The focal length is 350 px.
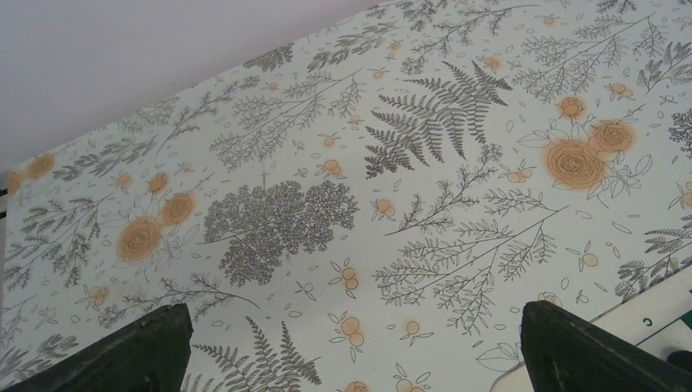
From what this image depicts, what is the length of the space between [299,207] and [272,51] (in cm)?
19.3

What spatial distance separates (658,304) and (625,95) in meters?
0.17

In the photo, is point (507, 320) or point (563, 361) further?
point (507, 320)

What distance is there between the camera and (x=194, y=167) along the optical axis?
12.93 inches

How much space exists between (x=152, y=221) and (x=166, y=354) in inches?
10.18

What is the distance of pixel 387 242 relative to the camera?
0.882 ft

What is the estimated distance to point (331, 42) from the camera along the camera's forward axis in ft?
1.23

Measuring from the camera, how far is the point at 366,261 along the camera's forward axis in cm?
26.4

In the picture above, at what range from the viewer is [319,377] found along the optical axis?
23.4 centimetres

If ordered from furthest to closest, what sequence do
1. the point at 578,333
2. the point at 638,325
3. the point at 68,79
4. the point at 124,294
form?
the point at 68,79 → the point at 124,294 → the point at 638,325 → the point at 578,333

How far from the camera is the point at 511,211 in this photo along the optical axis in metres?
0.27

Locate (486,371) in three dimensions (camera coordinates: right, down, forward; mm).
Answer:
(88, 112, 221)

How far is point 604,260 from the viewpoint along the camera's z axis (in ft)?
0.79

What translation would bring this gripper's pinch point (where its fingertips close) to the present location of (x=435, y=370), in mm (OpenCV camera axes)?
(55, 78, 131)

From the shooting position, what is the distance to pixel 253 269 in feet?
0.90

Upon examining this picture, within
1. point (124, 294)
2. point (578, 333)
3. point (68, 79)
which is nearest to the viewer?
point (578, 333)

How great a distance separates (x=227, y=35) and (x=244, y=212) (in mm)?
194

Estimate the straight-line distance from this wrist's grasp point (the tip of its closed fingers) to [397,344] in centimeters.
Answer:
15.9

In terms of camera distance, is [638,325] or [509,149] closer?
[638,325]

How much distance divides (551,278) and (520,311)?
0.03 meters

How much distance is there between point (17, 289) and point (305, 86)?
310 millimetres

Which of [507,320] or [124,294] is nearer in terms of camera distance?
[507,320]

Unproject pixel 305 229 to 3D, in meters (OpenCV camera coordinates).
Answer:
(-0.034, 0.028, 0.284)

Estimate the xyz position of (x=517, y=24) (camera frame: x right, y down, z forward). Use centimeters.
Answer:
(17.0, -17.0, 34.9)

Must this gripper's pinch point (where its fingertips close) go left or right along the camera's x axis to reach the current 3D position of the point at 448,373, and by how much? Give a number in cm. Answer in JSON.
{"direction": "right", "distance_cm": 6.3}

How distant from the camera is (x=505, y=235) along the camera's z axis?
10.16 inches

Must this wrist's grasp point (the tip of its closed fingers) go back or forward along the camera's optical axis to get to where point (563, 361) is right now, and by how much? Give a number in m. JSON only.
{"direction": "back", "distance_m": 0.019}
